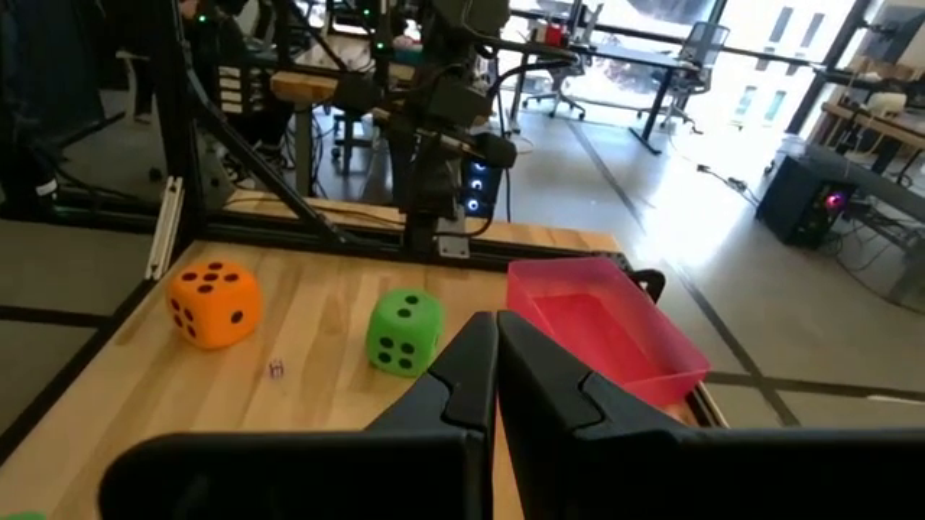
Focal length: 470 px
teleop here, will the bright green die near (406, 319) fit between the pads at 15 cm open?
Yep.
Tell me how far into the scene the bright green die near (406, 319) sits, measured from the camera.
21.7 in.
